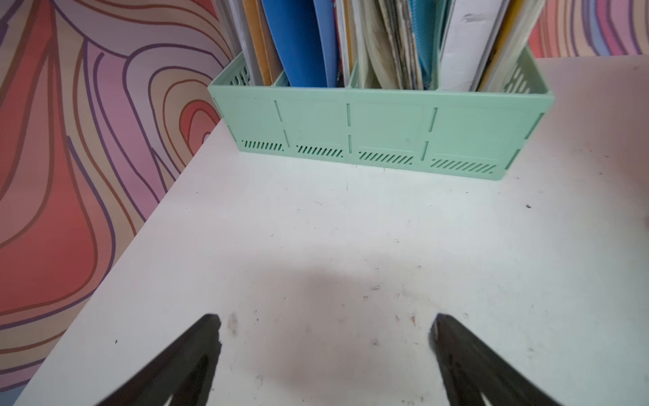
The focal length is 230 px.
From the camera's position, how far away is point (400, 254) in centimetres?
20.9

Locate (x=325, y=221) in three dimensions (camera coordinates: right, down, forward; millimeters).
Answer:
(0, 22, 239)

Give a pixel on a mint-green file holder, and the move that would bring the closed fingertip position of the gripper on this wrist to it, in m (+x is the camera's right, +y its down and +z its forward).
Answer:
[379,122], offset (0.054, -0.122, 0.130)

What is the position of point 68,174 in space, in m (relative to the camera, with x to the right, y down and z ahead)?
(-0.261, -0.024, 0.230)

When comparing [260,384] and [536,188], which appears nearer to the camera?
[260,384]

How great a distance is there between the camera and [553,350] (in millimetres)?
157

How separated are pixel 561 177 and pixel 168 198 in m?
0.448

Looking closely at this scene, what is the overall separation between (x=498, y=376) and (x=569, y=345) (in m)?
0.161

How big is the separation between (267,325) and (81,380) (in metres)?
0.154

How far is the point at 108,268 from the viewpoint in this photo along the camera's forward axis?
0.265 meters

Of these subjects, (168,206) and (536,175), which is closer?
(536,175)

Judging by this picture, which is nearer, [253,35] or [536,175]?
[253,35]

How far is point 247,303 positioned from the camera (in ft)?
0.657

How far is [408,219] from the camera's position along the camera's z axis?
0.229 meters

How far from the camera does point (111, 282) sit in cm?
22.9

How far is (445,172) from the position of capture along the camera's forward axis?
252mm

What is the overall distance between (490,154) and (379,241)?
13.4 centimetres

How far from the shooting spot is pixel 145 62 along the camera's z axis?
0.966 ft
